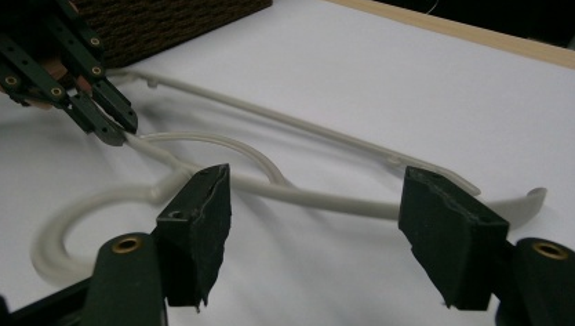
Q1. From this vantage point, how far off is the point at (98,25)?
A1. Roughly 34.0 cm.

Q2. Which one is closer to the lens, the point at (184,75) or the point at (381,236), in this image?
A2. Looks like the point at (381,236).

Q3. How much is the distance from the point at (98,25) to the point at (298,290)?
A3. My estimate is 36.0 cm.

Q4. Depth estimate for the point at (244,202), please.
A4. Maybe 23.2 cm.

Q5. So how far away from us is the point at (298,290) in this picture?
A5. Looks like 18.4 cm.

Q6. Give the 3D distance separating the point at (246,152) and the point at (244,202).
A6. Approximately 5.4 cm.

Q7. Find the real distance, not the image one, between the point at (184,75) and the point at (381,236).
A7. roughly 29.4 cm

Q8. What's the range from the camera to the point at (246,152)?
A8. Roughly 26.8 cm from the viewpoint.

